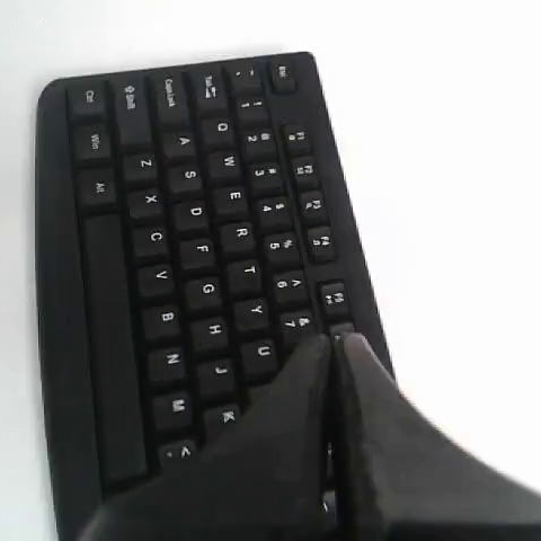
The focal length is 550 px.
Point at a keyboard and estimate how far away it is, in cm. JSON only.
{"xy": [180, 249], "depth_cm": 24.6}
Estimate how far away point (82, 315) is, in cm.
23.6
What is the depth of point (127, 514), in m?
0.053
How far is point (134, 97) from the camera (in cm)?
26.6
